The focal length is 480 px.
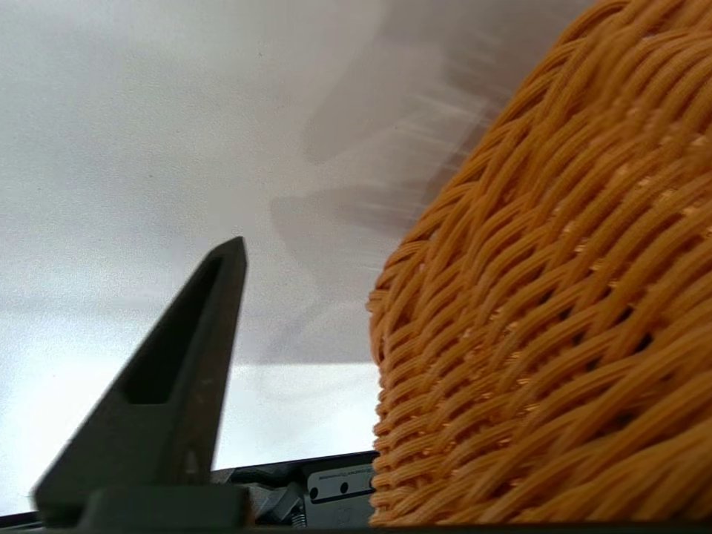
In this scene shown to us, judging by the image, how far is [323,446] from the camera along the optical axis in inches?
12.02

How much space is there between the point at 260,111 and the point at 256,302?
7.8 cm

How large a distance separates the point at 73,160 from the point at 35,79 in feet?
0.068

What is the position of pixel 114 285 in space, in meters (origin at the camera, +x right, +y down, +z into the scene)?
(-0.076, 0.006, 0.151)

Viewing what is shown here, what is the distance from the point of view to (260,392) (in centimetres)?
22.8

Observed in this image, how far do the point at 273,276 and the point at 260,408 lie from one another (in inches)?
3.91

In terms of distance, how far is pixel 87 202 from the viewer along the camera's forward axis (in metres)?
0.126

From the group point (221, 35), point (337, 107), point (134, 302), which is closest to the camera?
point (221, 35)

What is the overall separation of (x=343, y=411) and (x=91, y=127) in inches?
8.09

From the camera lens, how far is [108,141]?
116 mm

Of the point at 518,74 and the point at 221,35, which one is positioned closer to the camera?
the point at 221,35

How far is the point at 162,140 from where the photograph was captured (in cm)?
12.0

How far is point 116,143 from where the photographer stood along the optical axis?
4.61 inches

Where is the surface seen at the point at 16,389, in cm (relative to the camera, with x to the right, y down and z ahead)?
(-12.5, 4.5, 17.4)

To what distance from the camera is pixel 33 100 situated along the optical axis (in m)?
0.104

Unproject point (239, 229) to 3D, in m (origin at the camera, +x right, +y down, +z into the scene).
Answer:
(-0.036, -0.012, 0.149)

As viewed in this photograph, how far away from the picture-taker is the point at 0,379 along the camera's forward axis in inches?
6.57

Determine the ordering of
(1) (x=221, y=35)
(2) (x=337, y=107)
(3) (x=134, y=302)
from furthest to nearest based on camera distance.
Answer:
1. (3) (x=134, y=302)
2. (2) (x=337, y=107)
3. (1) (x=221, y=35)

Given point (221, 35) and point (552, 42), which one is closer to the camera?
point (221, 35)

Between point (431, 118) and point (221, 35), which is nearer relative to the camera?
point (221, 35)

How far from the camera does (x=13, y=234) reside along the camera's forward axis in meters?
0.127

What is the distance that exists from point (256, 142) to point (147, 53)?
33 millimetres

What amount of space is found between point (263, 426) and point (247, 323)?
0.096 meters
